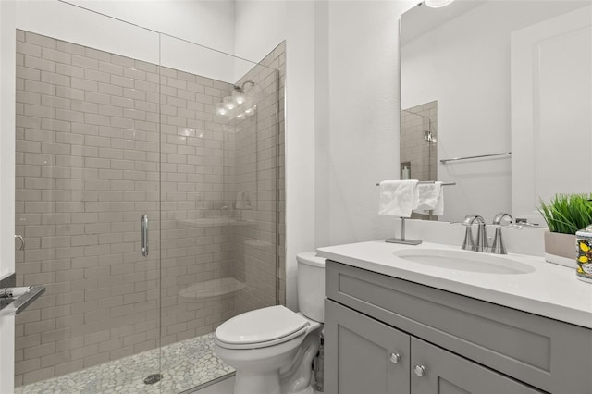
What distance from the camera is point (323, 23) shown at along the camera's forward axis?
1957 millimetres

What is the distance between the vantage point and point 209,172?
2055 millimetres

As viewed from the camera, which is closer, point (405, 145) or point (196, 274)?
point (405, 145)

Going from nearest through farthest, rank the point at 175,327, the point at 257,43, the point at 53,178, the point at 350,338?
1. the point at 350,338
2. the point at 53,178
3. the point at 175,327
4. the point at 257,43

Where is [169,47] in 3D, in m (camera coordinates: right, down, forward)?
(-0.89, -1.05, 2.00)

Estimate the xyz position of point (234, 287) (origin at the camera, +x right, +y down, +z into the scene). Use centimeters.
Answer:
(-46, 67, 212)

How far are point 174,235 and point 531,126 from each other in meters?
2.02

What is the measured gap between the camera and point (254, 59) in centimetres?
234

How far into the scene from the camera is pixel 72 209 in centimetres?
163

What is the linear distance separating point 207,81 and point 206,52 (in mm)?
230

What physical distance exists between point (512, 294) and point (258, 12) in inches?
98.4

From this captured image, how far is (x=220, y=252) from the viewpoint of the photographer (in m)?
2.11

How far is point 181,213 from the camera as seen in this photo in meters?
1.95

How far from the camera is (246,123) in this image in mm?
2117

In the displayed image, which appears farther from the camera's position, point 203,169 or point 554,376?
point 203,169

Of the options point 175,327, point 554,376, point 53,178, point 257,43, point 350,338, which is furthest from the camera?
point 257,43

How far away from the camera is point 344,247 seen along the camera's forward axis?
51.1 inches

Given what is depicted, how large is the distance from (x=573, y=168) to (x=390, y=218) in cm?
86

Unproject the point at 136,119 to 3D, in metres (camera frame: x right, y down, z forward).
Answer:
(-1.02, -0.49, 1.82)

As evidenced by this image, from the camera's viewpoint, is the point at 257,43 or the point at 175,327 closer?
the point at 175,327

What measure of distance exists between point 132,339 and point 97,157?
116 cm

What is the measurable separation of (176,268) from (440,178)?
69.0 inches

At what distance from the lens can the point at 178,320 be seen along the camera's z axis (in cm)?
192
